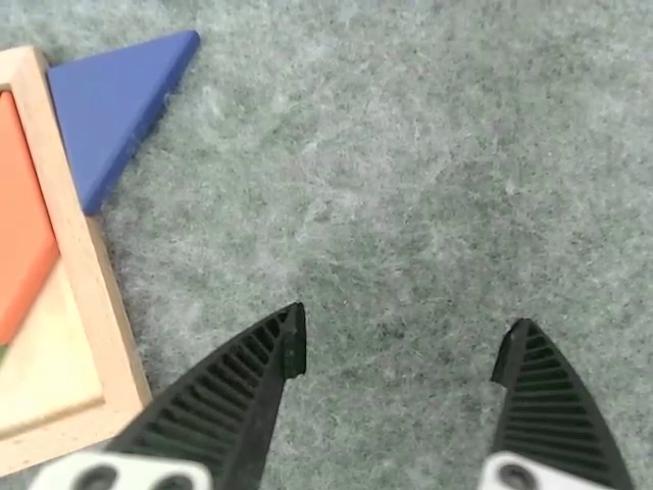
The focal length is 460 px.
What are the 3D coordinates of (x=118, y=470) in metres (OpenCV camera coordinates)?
(-0.032, 0.037, 0.074)

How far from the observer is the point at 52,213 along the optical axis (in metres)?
0.145

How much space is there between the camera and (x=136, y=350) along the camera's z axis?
0.148 meters

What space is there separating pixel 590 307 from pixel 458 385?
0.054m

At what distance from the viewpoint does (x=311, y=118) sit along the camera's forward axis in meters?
0.161

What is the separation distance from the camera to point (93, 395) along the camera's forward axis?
0.147 meters

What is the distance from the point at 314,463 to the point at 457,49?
150mm

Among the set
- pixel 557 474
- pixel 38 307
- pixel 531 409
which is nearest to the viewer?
pixel 557 474

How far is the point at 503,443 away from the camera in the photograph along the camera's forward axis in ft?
0.279

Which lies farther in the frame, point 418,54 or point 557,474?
point 418,54

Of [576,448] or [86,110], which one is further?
[86,110]

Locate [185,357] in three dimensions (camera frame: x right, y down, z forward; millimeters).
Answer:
(-44, 38, 151)

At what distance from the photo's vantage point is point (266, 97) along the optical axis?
161 millimetres

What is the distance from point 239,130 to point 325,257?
0.053m

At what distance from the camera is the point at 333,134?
16.1 cm

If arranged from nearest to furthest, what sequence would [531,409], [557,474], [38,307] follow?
[557,474] → [531,409] → [38,307]

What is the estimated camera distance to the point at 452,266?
159 mm

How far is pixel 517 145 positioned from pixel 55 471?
16.0 centimetres

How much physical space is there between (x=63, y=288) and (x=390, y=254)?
10.7 cm

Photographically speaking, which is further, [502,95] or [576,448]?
[502,95]

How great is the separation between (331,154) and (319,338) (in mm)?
63

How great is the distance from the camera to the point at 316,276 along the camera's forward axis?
0.510ft

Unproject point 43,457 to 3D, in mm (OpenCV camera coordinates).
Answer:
(-84, 66, 139)
